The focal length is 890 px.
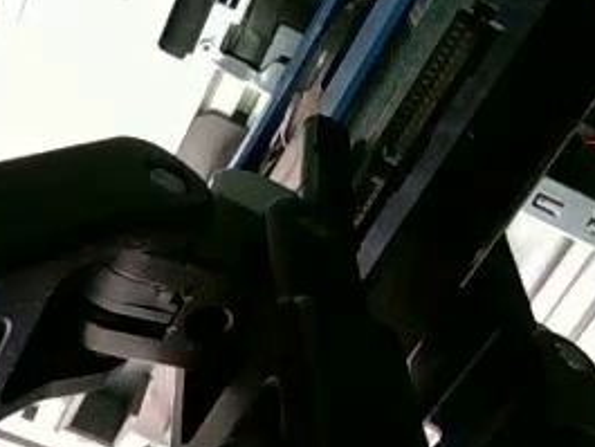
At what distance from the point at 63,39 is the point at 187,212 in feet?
1.266

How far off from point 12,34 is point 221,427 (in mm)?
406

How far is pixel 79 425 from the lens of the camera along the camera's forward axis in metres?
0.548

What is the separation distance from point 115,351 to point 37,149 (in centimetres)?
40.9

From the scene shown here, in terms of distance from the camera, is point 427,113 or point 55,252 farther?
point 427,113

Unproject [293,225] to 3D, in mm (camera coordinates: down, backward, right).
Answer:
(0, -113, 0)

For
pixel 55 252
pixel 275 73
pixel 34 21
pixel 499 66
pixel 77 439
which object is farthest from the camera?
pixel 77 439

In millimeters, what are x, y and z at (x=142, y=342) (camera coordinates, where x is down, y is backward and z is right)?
(15, -108, -19)

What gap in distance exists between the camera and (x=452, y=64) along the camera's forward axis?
0.438 ft

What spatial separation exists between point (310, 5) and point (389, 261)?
177mm

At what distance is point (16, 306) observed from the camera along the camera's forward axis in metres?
0.091

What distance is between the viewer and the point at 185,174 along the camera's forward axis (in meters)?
0.113

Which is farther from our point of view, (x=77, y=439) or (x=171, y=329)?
(x=77, y=439)

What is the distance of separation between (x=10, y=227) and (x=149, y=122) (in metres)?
0.401

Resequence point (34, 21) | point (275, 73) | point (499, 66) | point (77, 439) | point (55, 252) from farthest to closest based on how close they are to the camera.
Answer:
point (77, 439) → point (34, 21) → point (275, 73) → point (499, 66) → point (55, 252)

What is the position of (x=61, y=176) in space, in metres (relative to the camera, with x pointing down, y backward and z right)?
(-0.005, -0.101, -0.026)

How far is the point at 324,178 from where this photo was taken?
0.427ft

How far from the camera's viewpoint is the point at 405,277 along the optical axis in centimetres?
13.3

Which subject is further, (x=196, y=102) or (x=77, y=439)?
(x=77, y=439)

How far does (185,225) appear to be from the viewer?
0.107m

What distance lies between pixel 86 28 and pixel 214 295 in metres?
0.383

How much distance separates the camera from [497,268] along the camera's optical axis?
0.137 m

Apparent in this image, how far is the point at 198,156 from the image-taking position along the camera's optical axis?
48.6cm
